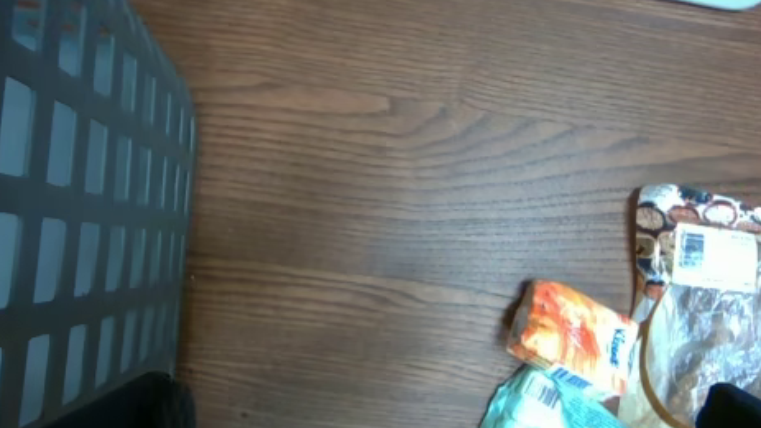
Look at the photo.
**Question:** Tell me which way, left or right, the TCP should go for the white printed label at <714, 264>.
**Answer:** right

**Question:** How deep is the white printed label at <714, 264> relative to the fingertips, in the gripper's pointing direction (meters)? Just the number.
**Answer:** 0.223

